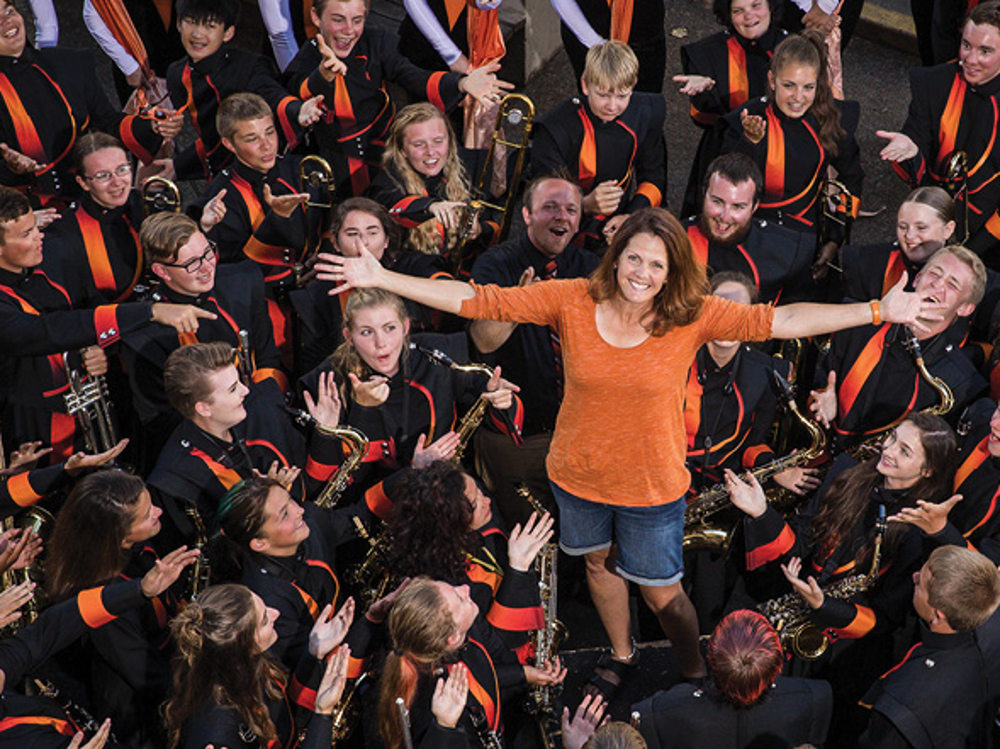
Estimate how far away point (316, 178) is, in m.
7.37
